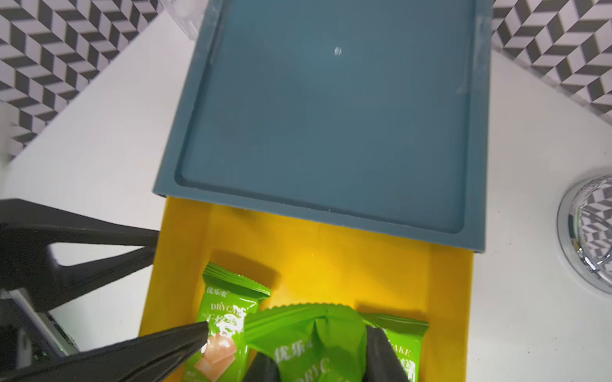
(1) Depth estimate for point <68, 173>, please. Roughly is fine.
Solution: 0.38 m
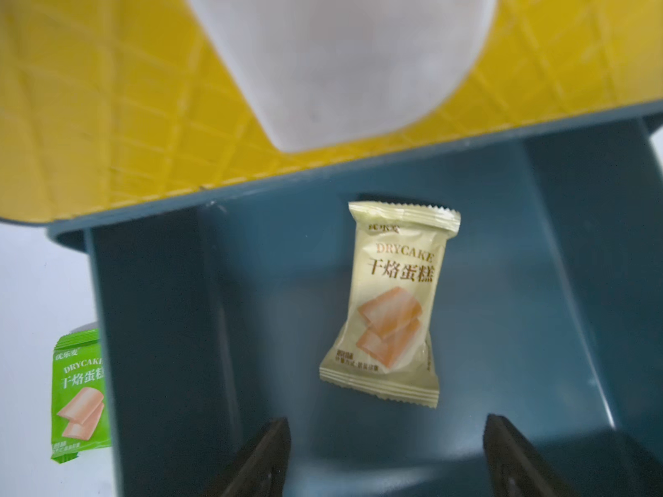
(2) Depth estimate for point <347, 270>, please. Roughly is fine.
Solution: 0.18 m
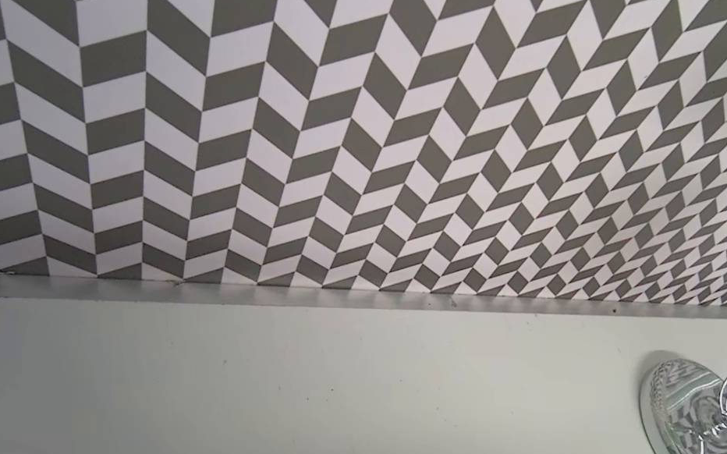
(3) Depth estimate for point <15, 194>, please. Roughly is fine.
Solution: 0.32 m
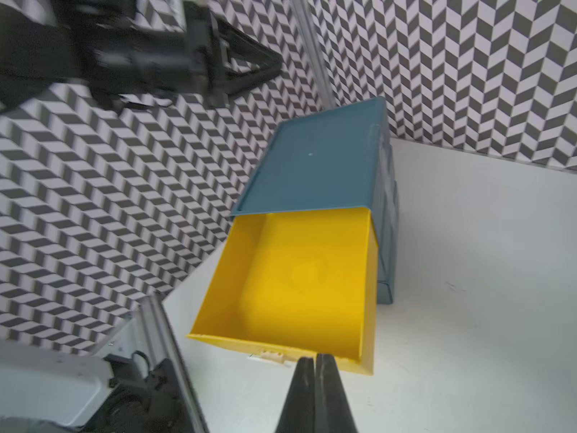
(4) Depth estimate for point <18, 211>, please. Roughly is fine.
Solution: 0.46 m
